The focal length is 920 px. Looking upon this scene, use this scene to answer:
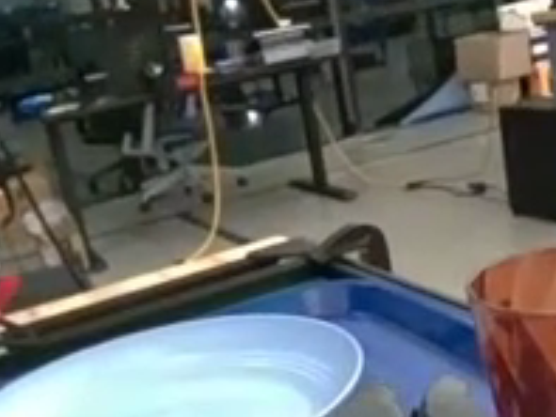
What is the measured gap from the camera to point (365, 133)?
572.9cm

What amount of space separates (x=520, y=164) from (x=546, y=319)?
12.106ft

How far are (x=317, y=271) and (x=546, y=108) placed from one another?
3.138m

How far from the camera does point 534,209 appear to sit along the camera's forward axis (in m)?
3.877

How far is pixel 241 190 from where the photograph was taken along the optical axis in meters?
5.200

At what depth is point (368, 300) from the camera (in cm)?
71.4

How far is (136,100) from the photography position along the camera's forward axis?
4.522 meters

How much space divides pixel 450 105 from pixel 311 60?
128.0 cm

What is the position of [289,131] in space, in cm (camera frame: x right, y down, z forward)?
(7.4, -43.9, 538.7)

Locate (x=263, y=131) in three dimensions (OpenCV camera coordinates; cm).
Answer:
(-7.2, -43.4, 532.9)

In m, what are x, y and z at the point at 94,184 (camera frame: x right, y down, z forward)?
(-0.955, -0.117, 4.934)

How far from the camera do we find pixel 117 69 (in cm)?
447.2

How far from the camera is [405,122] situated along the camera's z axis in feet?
18.774

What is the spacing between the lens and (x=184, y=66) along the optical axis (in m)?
4.532

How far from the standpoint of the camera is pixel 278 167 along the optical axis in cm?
549.7

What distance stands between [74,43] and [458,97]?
2.413m
